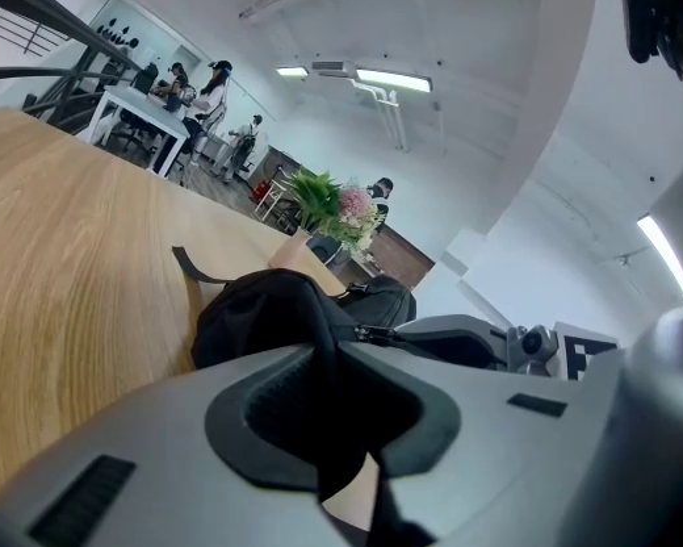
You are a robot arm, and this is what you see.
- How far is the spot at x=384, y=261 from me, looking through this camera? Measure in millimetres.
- It's 3267 mm away.
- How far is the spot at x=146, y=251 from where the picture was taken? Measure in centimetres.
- Maybe 21.2 cm.
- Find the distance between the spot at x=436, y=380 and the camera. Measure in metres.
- Close to 0.069 m.
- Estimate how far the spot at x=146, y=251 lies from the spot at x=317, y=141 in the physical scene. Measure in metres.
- ~4.821 m
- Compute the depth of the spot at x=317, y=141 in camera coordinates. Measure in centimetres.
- Estimated at 395.5 cm.
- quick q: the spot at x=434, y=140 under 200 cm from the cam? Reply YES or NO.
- NO.
